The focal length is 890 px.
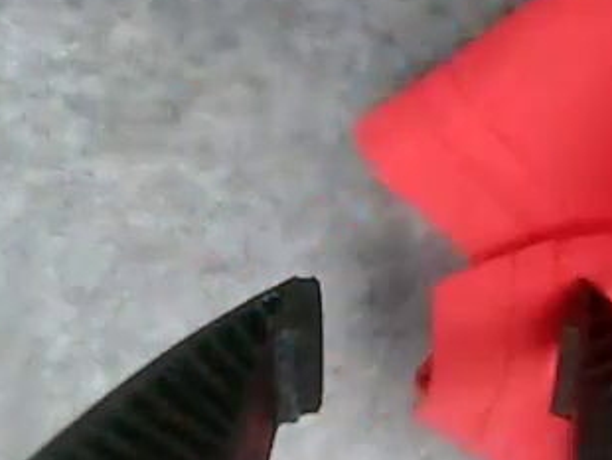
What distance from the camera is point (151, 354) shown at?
16.4 centimetres

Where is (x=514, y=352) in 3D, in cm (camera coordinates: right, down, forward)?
(3.4, 2.0, 14.5)

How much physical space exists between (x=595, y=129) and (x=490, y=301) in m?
0.033

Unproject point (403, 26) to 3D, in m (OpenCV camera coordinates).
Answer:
(0.013, -0.028, 0.120)

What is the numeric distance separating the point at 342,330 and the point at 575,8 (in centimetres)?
6.8

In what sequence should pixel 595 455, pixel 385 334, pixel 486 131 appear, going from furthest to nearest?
pixel 385 334, pixel 486 131, pixel 595 455

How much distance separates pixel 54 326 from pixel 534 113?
9.2 cm

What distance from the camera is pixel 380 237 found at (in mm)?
142

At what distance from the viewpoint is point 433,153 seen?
0.428ft

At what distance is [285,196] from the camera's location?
0.460ft

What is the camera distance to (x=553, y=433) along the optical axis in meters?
0.155

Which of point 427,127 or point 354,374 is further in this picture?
point 354,374

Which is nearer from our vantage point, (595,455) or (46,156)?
(595,455)

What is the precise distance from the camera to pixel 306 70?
0.416 ft

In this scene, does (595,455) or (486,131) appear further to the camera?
(486,131)

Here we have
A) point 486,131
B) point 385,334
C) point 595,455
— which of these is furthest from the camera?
point 385,334

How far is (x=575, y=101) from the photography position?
0.123 m

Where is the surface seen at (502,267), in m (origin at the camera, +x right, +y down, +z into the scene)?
(0.031, 0.006, 0.138)

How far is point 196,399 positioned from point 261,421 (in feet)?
0.036

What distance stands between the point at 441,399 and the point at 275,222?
0.042 m

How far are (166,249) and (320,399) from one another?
0.130ft

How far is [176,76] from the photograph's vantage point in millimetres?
131

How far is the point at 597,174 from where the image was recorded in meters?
0.129
